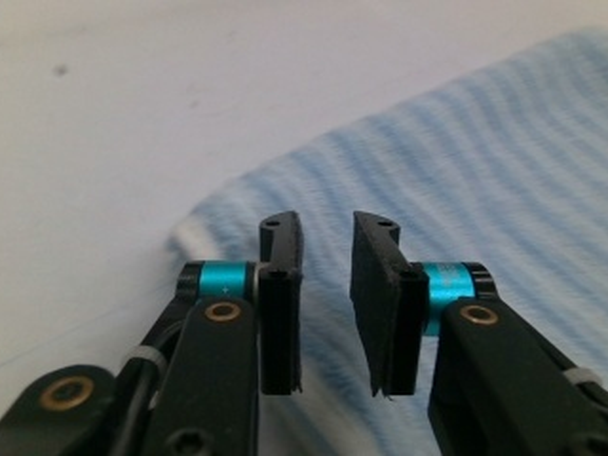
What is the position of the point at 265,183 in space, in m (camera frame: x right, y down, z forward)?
(-0.013, -0.015, 0.139)

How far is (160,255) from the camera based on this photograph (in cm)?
12.5

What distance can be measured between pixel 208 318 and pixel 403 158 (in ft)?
0.390

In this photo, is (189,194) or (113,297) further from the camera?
(189,194)

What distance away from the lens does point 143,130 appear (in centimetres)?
15.6

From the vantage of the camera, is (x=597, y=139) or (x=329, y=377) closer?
(x=329, y=377)

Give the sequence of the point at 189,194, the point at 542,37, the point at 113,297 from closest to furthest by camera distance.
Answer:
1. the point at 113,297
2. the point at 189,194
3. the point at 542,37

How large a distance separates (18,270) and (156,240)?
1.53 inches

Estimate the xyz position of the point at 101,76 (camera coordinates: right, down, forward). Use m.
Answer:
(-0.086, -0.064, 0.171)

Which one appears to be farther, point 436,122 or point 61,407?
point 436,122

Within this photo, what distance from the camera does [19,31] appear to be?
0.585ft

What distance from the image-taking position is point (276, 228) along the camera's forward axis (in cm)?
9.3

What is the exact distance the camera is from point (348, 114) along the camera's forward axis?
187mm

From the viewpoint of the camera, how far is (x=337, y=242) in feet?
0.408

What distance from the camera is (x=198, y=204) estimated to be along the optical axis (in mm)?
140

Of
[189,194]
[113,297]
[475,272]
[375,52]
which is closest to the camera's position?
[475,272]

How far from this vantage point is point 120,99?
0.164 m

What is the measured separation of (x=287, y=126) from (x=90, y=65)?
0.295 ft

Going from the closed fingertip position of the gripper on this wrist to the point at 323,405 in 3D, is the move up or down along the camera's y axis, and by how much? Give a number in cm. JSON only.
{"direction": "down", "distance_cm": 3.1}

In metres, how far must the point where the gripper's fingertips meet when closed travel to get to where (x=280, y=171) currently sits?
0.044

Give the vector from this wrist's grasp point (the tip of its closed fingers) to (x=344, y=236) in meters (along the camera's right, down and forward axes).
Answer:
(0.008, -0.005, 0.013)

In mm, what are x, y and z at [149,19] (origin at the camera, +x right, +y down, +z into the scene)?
(-78, -105, 203)

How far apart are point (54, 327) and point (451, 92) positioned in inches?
6.97

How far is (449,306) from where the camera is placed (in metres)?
0.073

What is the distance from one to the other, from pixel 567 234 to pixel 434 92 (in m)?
0.080

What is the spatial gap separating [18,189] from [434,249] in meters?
0.137

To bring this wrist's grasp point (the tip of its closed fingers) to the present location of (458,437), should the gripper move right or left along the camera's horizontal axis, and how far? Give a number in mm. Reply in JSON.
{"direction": "right", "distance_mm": 20}
